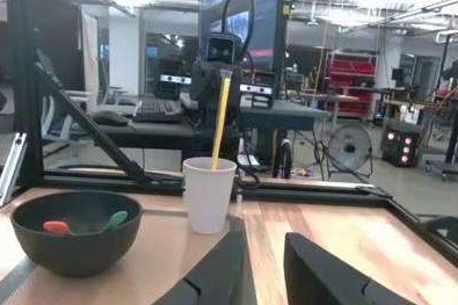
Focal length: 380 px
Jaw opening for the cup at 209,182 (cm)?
That'd be about 7.3 cm.
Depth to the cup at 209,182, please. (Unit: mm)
Roughly 563 mm.
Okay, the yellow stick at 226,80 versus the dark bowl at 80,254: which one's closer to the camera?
The dark bowl.
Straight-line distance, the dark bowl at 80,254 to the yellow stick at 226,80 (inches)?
About 11.3 in apart.
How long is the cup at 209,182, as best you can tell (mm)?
Maybe 127 mm.
